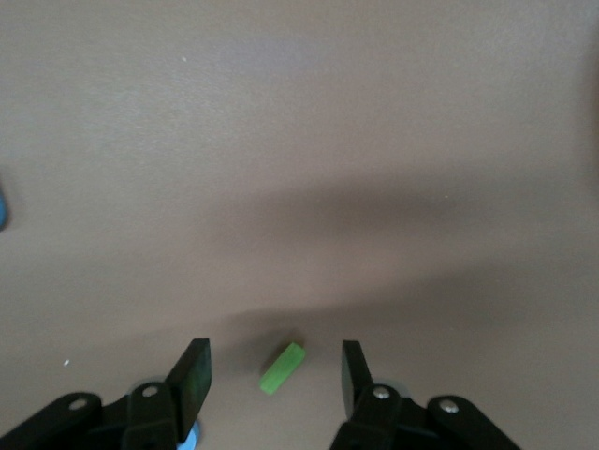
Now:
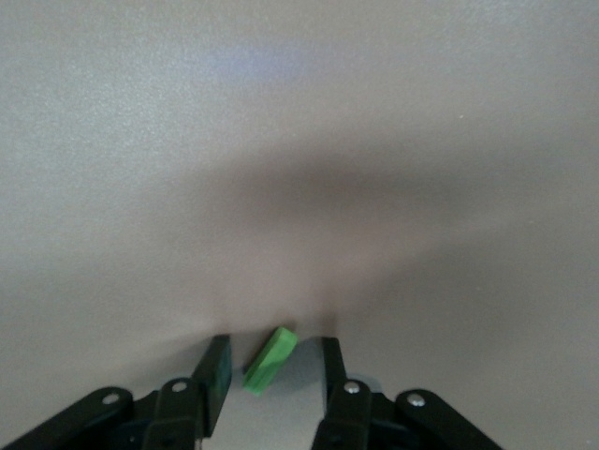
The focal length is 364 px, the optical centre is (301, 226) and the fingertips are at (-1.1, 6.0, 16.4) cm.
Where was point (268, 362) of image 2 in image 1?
[282, 364]
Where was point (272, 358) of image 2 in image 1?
[286, 361]
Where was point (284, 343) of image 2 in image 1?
[296, 349]
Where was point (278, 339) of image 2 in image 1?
[289, 346]
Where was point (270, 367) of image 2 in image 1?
[285, 369]
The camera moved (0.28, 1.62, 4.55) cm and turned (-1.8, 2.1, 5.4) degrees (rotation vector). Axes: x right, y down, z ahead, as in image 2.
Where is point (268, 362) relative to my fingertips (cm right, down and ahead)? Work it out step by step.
Same point in image 1: (282, 364)
Lens distortion: small
Without the rotation = (282, 364) rotated by (1.8, -2.1, -5.4) degrees = (281, 353)
Shift in x = 281 - 268 = 13 px
Pixels from centre = 281 - 301 = -20 px
Depth = (focal length * move right - pixels from centre * move ahead) / shift = (364 * 0.28 - (-20) * 4.55) / 13 = (101.92 - (-91)) / 13 = 192.92 / 13 = 14.8 cm
Right of the camera = (x - centre x) * depth / focal length = (268 - 301) * 14.8 / 364 = -1.3 cm
Down from the camera = (y - centre y) * depth / focal length = (362 - 226) * 14.8 / 364 = 5.5 cm
From the fingertips = (right, down, depth) - fingertips = (-1.3, 5.5, 14.8) - (-1.1, 6.0, 16.4) = (-0.2, -0.5, -1.6) cm
Would the fingertips close on that exact spot? yes
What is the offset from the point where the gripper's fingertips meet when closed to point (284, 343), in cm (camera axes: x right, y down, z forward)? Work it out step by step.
Same point in image 1: (296, 349)
Lens distortion: small, but there's too little parallax to triangulate reliably
Depth ~ 15.2 cm
Right of the camera = (x - centre x) * depth / focal length = (284 - 301) * 15.2 / 364 = -0.7 cm
Down from the camera = (y - centre y) * depth / focal length = (343 - 226) * 15.2 / 364 = 4.9 cm
From the fingertips = (right, down, depth) - fingertips = (-0.7, 4.9, 15.2) - (-1.1, 6.0, 16.4) = (0.4, -1.1, -1.2) cm
Would the fingertips close on that exact spot? maybe
